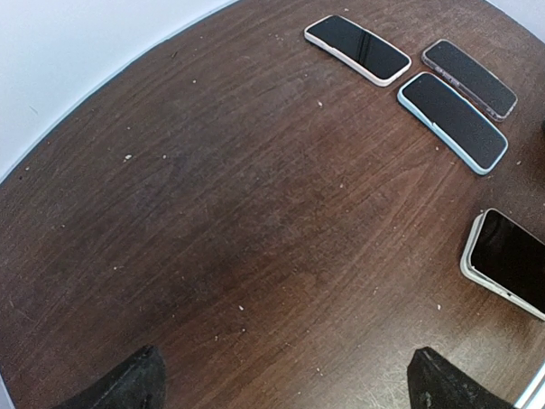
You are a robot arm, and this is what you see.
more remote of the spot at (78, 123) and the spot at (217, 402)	the spot at (78, 123)
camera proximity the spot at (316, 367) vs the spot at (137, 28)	the spot at (316, 367)
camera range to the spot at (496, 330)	23.7 cm
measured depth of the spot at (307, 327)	26.6 cm
